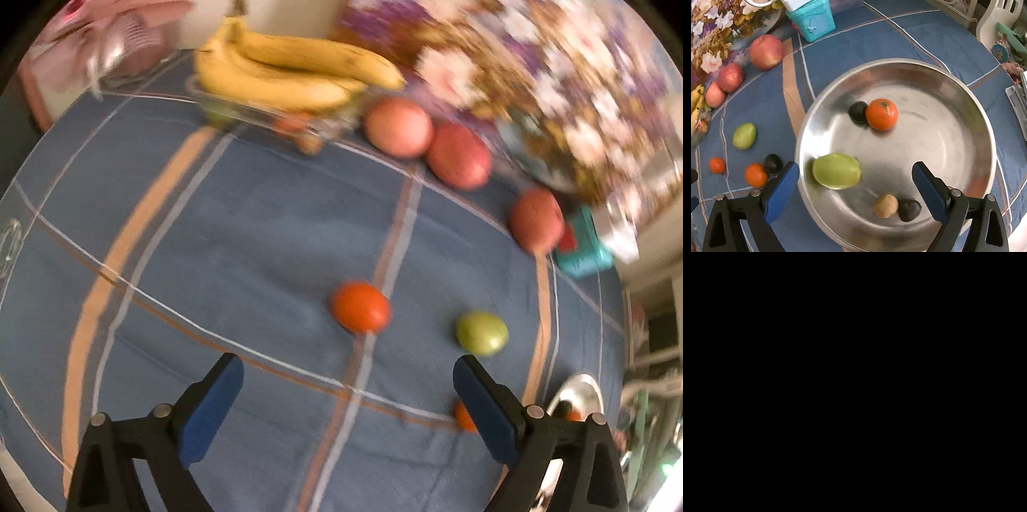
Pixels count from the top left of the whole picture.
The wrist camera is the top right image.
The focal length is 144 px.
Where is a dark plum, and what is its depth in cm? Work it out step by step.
Pixel: (858, 111)
Opposite edges: (857, 101), (858, 124)
Apparent size = sqrt((858 - 857)**2 + (124 - 101)**2) = 23 px
Real size ~ 2.8 cm
Depth = focal length * real size / apparent size = 144 * 2.8 / 23 = 17.5 cm
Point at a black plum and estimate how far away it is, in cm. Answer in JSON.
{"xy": [773, 162], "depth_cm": 16.2}
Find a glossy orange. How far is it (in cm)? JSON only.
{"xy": [881, 114], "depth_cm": 14.7}
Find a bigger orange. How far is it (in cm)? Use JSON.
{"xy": [755, 175], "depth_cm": 15.3}
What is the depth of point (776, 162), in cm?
16.5
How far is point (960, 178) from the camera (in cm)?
13.0
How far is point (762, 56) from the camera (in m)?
0.212
